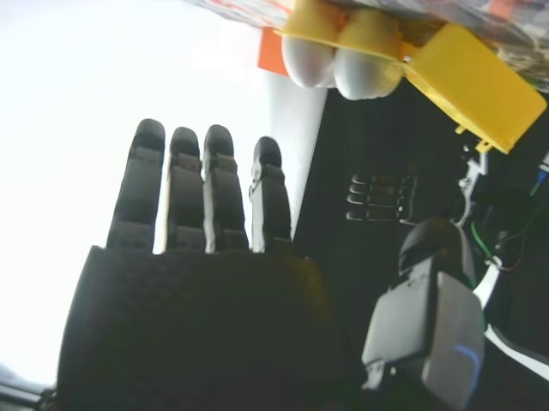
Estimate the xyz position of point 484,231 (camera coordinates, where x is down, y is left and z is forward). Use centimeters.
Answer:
(1.2, -44.3, 62.2)

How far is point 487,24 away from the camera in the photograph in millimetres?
146

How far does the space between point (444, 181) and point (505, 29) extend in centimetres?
47.8

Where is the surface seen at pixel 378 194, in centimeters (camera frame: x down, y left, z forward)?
(-6.4, -19.4, 58.5)

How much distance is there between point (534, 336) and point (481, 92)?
2.356 ft

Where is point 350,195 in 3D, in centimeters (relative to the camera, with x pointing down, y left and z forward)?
(-6.3, -13.8, 59.2)

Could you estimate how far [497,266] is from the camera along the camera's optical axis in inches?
24.61

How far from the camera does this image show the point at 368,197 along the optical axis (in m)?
0.586

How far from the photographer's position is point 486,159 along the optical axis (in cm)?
48.6

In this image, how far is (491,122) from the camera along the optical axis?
170 millimetres

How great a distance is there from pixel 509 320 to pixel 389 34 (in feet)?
2.539

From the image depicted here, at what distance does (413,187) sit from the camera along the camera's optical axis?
579 millimetres

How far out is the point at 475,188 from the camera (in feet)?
1.770

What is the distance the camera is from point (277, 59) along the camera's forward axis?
46.9cm

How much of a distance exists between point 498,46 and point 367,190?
406 mm

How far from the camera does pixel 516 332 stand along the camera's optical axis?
65.8cm
